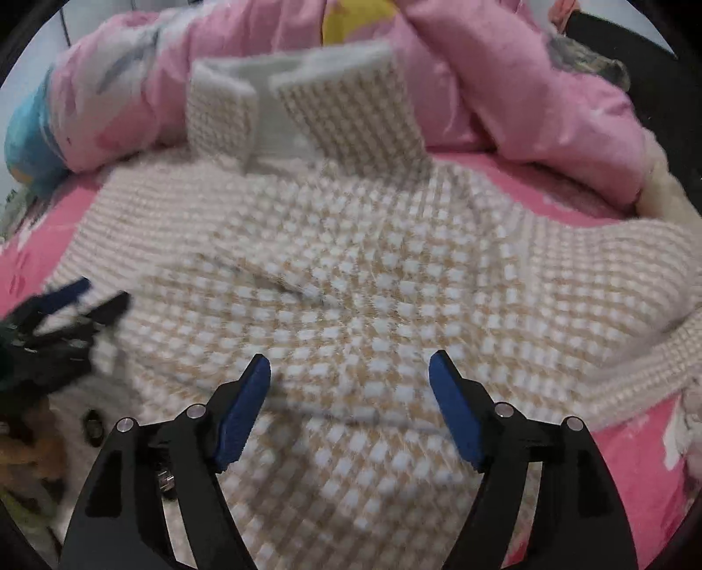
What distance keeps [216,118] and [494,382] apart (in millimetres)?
284

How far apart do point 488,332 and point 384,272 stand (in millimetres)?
70

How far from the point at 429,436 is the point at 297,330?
8.8cm

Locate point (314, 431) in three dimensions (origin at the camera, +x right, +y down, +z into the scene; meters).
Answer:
(-0.015, 0.067, 0.116)

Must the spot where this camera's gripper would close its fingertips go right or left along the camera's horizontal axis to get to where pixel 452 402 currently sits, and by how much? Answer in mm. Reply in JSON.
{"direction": "right", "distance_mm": 37}

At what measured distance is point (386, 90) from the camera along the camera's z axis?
0.147 metres

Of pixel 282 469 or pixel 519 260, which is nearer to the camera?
pixel 282 469

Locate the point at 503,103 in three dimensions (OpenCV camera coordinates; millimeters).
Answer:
(134, -160, 161)

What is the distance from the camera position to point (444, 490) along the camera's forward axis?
0.318ft

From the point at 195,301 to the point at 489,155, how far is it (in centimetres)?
28.9

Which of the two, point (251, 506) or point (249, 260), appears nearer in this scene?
point (251, 506)

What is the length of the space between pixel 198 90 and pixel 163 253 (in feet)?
0.507

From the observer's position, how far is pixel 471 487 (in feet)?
0.314

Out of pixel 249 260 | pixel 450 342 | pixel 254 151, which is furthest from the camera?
pixel 254 151

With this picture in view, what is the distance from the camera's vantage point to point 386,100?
15.5 centimetres

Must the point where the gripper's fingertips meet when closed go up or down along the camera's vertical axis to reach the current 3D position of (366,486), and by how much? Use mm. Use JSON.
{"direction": "down", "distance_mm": 55}

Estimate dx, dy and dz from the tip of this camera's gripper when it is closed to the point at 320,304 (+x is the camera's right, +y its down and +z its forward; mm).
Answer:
(-16, -28, 22)

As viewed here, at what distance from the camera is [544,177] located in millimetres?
208

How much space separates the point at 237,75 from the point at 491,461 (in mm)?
285

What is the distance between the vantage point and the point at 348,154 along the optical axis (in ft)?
0.660

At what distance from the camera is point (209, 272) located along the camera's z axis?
16.4 cm

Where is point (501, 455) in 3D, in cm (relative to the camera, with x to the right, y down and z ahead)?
(4.1, 4.4, 5.3)

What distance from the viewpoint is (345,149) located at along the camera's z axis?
0.198m

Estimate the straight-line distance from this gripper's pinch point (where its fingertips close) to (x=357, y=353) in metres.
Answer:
0.009

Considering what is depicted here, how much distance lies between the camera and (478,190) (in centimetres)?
16.9

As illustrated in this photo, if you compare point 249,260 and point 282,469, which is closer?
point 282,469

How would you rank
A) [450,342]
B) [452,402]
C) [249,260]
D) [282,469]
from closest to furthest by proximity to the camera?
[452,402], [282,469], [450,342], [249,260]
